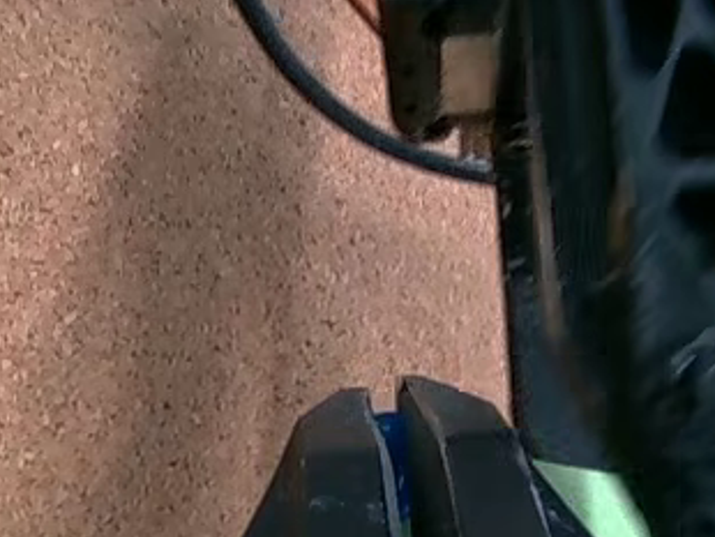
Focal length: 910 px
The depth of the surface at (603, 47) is 89 mm.
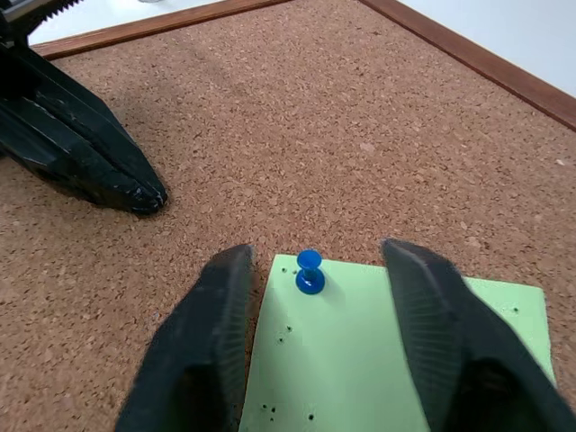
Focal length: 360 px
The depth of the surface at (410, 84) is 170 mm.
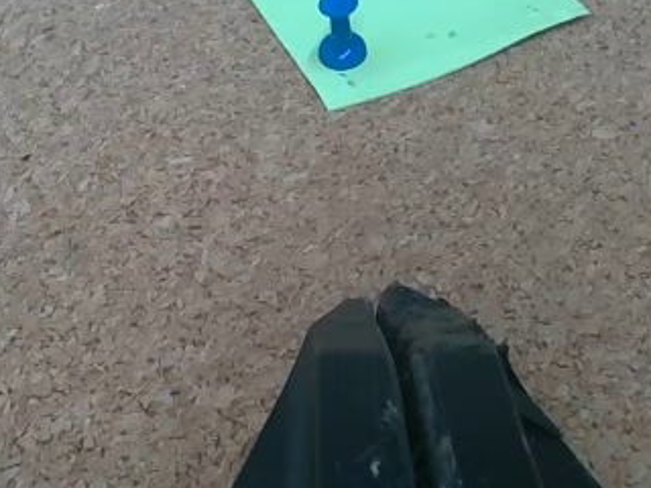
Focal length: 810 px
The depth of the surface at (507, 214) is 119 mm.
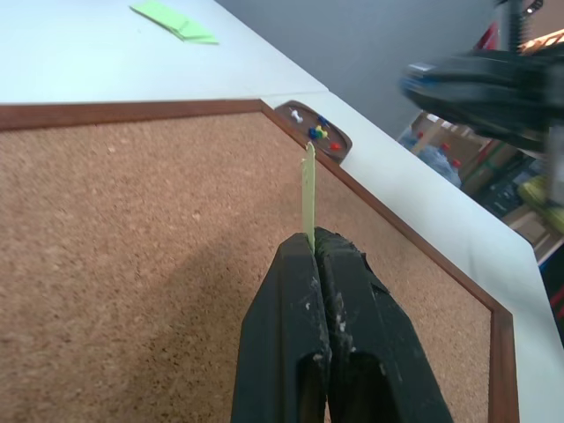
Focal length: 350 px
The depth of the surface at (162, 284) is 139 mm.
